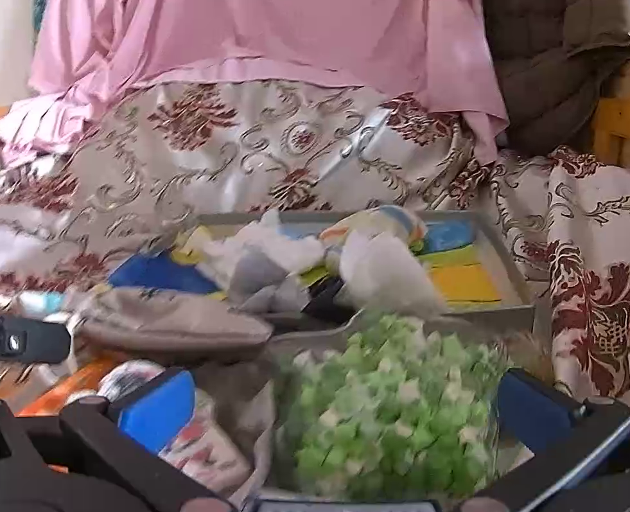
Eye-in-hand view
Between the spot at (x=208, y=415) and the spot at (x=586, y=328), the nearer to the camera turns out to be the spot at (x=208, y=415).
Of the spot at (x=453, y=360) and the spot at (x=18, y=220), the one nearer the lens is the spot at (x=453, y=360).
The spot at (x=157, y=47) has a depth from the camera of ninety-nine centimetres.
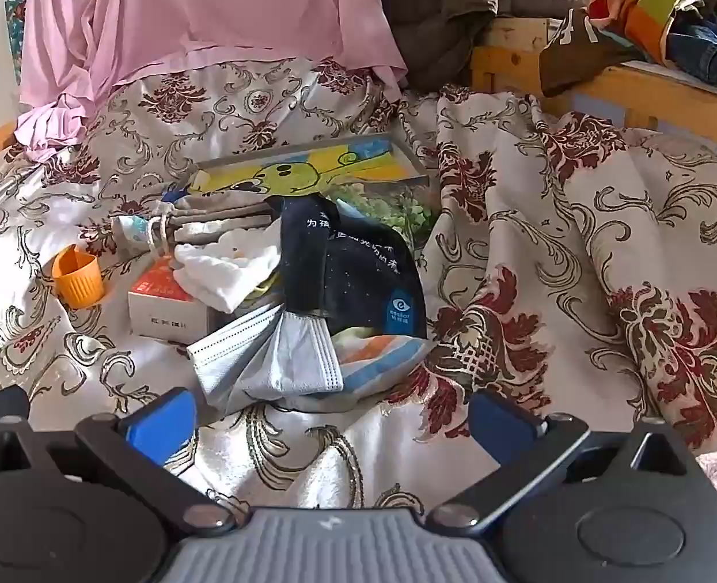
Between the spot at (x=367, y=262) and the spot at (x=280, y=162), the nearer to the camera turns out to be the spot at (x=367, y=262).
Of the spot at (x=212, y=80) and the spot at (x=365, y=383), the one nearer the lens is the spot at (x=365, y=383).
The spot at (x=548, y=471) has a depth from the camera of seven centimetres.
